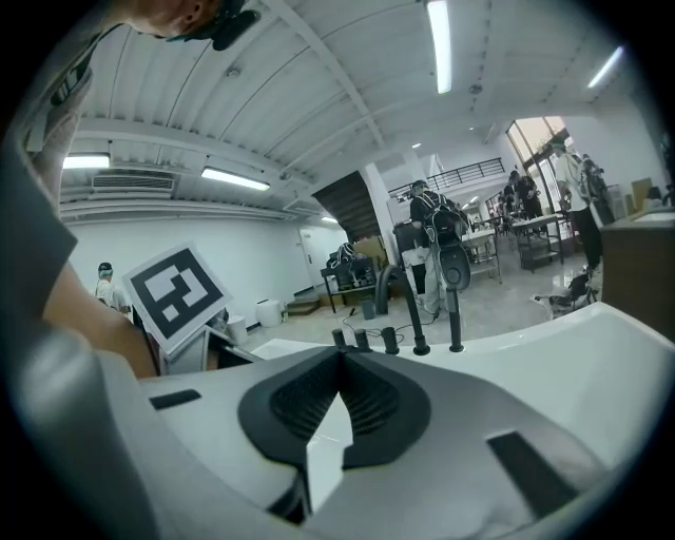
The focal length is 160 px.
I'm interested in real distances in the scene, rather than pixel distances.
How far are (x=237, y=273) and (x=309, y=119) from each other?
3.13 m

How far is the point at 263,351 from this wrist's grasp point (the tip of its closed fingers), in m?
0.86

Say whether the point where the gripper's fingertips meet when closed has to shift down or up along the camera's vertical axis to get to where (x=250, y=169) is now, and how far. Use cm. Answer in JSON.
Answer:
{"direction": "up", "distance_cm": 174.6}

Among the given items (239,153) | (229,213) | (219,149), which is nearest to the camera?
(219,149)

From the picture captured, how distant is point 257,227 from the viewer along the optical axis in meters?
3.74

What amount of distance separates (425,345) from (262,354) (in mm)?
758

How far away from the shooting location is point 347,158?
2.73 metres

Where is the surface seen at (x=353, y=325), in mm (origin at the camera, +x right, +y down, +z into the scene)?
(212, 820, 2150)

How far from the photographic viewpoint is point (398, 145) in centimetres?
234.8

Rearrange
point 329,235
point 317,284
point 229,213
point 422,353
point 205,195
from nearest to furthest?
point 422,353 < point 205,195 < point 229,213 < point 317,284 < point 329,235

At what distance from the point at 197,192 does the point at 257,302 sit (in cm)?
260.3

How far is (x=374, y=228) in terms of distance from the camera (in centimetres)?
453.1

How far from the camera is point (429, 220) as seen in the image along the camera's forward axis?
143.7 cm

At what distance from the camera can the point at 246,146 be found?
1787mm

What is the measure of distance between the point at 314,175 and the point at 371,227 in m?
2.18

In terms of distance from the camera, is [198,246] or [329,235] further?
[329,235]

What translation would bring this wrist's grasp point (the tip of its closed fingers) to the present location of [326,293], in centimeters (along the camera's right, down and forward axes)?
(-27.8, 56.9, 354.7)

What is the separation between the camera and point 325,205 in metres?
4.10

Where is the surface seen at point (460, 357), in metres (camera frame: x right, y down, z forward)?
(0.346, 0.256, 0.352)

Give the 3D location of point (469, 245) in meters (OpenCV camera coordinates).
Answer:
(1.965, -0.326, 1.983)

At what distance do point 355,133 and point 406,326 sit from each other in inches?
116.74

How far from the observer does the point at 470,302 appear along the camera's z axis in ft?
5.46

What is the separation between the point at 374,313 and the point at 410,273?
2.492 ft

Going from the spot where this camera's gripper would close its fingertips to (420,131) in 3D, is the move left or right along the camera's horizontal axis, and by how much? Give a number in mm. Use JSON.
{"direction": "right", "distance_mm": 1472}

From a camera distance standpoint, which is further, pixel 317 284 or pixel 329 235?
pixel 329 235

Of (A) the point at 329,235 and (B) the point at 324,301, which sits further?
(A) the point at 329,235

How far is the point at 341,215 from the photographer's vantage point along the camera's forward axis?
4.38 meters
